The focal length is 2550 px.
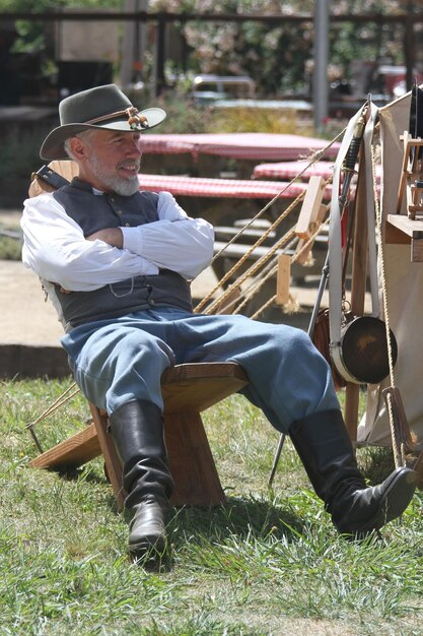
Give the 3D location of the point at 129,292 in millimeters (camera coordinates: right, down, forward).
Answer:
(-273, -86, 8500)

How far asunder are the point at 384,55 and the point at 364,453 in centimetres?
3822

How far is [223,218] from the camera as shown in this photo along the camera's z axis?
1636cm

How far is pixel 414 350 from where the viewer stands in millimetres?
9336

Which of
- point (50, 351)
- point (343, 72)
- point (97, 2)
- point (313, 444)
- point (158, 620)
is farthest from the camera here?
point (97, 2)

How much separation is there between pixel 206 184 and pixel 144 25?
15524mm

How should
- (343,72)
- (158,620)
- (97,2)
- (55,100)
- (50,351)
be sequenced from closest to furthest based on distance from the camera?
1. (158,620)
2. (50,351)
3. (55,100)
4. (343,72)
5. (97,2)

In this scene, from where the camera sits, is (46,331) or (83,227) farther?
(46,331)

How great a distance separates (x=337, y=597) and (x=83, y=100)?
111 inches

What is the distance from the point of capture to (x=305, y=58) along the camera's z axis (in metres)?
41.3

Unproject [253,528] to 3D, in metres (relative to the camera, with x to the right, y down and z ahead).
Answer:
(0.13, 0.64, 7.78)

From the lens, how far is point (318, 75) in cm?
2531

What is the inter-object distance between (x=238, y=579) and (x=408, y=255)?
2677 mm

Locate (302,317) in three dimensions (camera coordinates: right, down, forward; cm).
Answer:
(52, 0, 1445)

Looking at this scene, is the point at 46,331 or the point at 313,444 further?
the point at 46,331

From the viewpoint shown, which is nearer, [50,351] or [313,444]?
[313,444]

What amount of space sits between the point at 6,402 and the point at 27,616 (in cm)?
473

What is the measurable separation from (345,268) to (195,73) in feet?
111

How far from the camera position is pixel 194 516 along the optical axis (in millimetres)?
8125

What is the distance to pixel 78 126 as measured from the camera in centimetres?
889

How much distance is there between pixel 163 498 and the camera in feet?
24.3

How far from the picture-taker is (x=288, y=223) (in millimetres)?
14805

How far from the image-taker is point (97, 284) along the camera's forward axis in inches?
330
